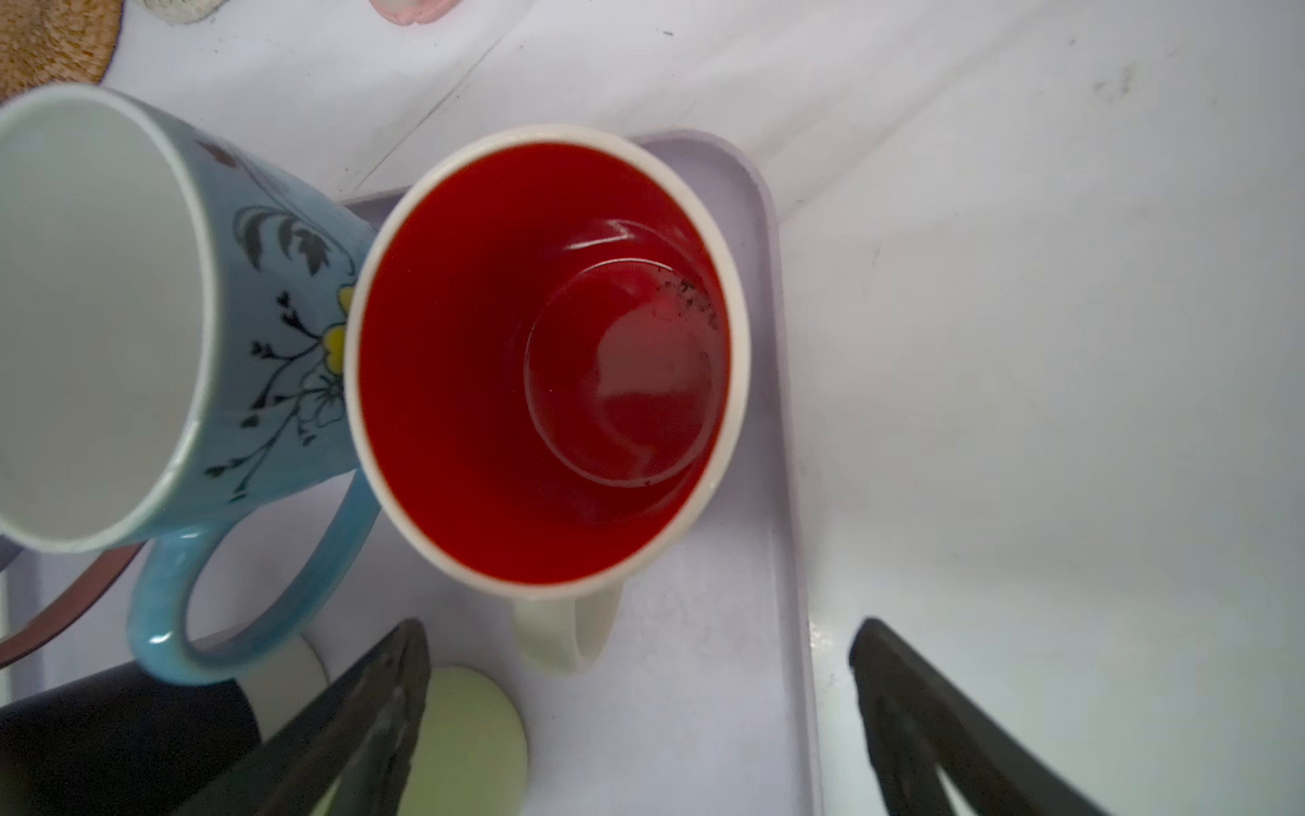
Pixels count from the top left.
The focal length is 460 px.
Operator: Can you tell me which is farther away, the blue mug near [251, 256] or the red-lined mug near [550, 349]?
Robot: red-lined mug
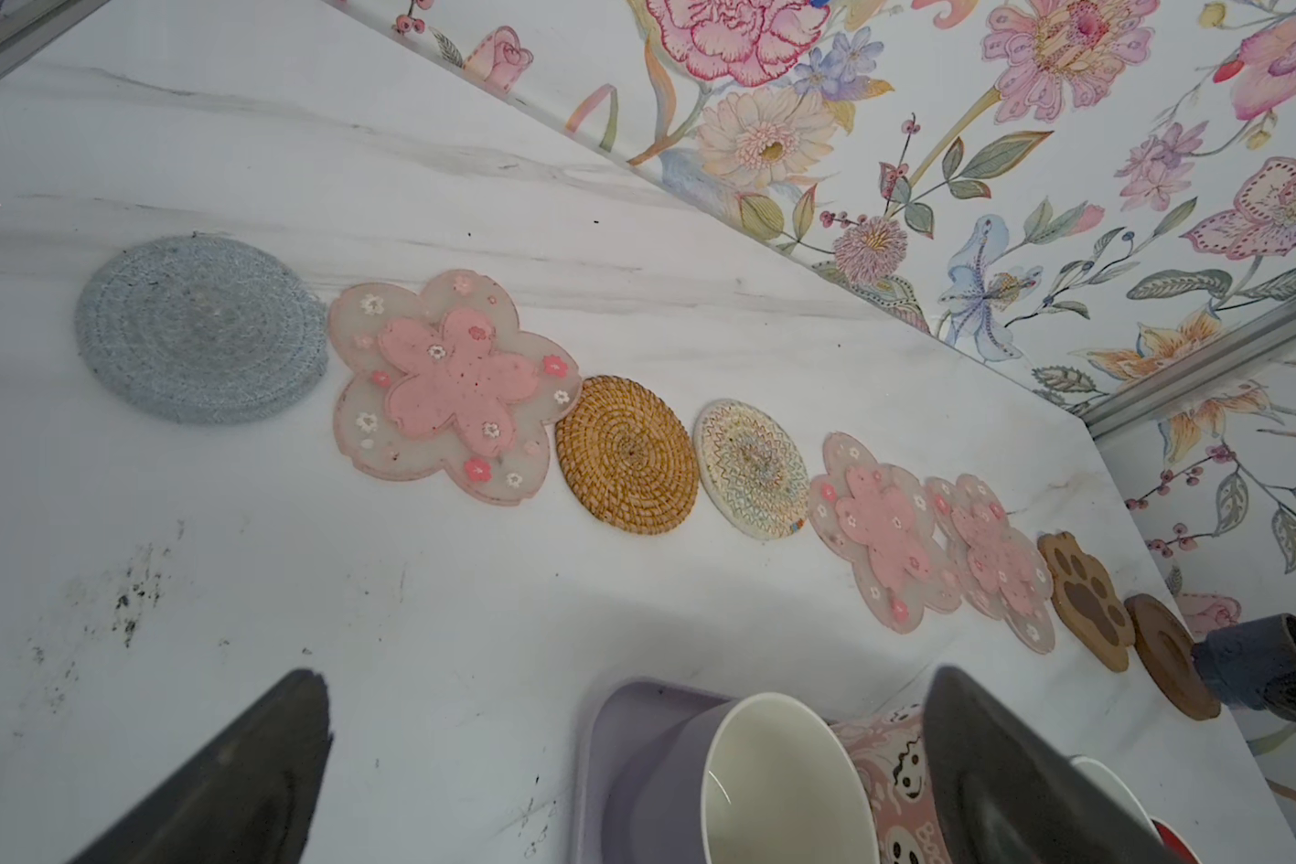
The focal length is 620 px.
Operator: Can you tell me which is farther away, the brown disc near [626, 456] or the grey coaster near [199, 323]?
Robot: brown disc
